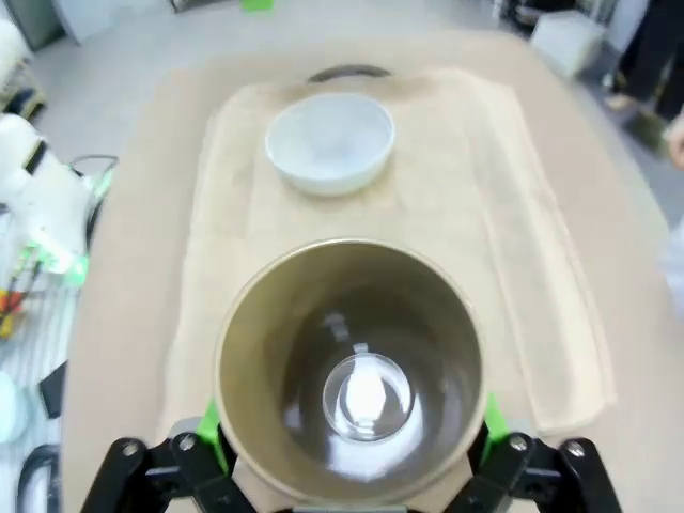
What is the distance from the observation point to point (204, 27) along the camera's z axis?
239.6 centimetres

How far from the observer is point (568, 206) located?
1.087ft

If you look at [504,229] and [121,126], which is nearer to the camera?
[504,229]

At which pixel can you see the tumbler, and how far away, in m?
(348, 362), 0.159 m

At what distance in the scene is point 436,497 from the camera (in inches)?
8.55

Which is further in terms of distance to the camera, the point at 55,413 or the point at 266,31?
the point at 266,31

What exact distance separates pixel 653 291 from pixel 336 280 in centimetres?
32.3

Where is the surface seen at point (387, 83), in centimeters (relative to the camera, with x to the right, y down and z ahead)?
(4.7, -21.2, 41.6)

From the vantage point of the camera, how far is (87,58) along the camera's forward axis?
2.552 m

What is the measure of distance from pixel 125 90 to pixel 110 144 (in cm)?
57.4

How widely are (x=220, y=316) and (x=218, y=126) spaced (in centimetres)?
22.6

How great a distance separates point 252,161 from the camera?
0.370 m

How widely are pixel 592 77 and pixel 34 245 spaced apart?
2.608 m

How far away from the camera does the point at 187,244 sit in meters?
0.346

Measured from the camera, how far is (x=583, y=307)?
0.283 m

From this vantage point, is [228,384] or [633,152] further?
[633,152]

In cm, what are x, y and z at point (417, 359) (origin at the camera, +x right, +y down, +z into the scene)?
(2.7, 3.6, 14.6)

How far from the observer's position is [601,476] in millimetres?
68
